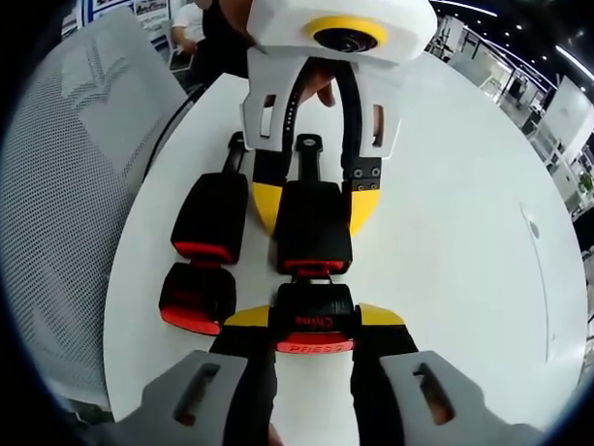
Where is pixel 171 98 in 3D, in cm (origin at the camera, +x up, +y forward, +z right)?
(18.9, 22.8, -19.4)

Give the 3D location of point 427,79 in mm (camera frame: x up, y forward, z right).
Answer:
(392, 371, 351)

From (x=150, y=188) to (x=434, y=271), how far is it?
303 millimetres

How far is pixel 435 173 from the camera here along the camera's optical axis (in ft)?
0.70

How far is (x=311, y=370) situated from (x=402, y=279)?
10.2 cm

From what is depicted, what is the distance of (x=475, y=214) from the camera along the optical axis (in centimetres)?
19.1

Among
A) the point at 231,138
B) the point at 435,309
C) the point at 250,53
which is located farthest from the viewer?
the point at 231,138

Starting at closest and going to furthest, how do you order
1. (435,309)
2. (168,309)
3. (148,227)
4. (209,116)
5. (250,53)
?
(250,53), (168,309), (435,309), (148,227), (209,116)

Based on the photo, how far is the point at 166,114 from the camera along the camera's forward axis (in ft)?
0.75

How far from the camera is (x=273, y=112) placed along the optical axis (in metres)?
0.10

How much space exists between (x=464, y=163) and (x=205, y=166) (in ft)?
1.19

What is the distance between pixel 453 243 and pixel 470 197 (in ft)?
0.31

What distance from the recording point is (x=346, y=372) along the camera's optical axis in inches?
4.48

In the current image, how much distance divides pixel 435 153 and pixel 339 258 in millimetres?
233

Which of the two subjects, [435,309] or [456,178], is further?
[456,178]

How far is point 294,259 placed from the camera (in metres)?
0.12

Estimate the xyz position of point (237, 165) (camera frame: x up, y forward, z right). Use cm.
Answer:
(5.6, 19.0, -5.8)

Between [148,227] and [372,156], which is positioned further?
[148,227]

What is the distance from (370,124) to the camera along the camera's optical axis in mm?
104

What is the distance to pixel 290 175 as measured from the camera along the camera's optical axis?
0.19 metres

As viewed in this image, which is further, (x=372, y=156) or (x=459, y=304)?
(x=459, y=304)

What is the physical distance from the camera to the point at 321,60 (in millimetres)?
92

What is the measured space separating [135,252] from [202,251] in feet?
0.29
